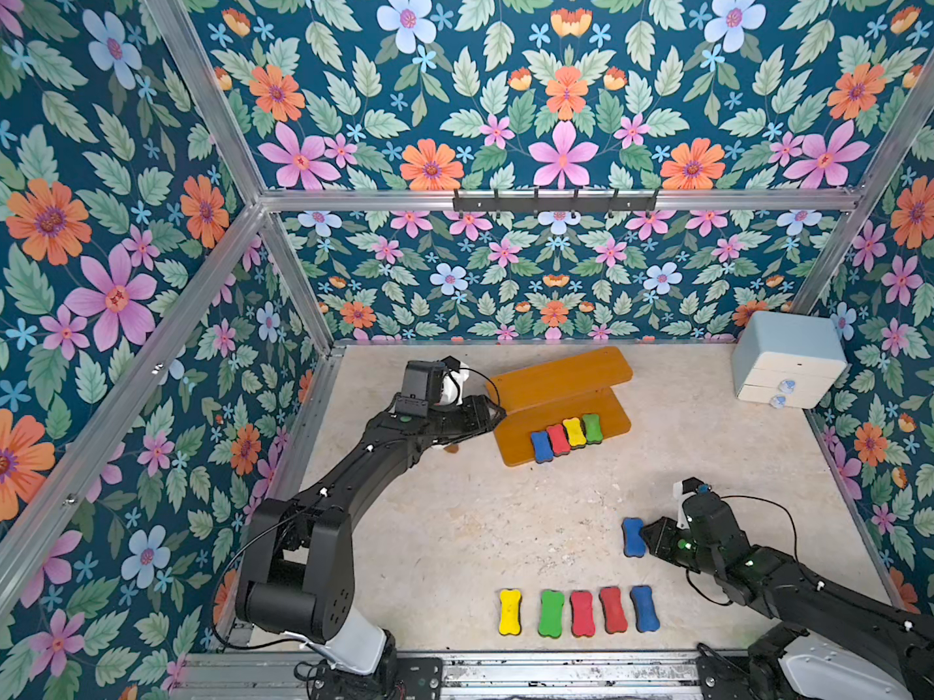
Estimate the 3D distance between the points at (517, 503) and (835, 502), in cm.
63.7
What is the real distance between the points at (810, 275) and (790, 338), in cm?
18.7
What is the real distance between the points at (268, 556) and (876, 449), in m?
1.060
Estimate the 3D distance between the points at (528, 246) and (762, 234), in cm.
50.8
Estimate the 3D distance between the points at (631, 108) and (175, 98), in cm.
74.7
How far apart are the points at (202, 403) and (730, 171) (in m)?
1.064
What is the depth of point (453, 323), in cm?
123.1
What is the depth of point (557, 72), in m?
0.788
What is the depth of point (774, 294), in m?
1.157
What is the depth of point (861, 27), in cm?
74.4
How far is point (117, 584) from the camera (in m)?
0.663
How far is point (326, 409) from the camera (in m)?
1.107
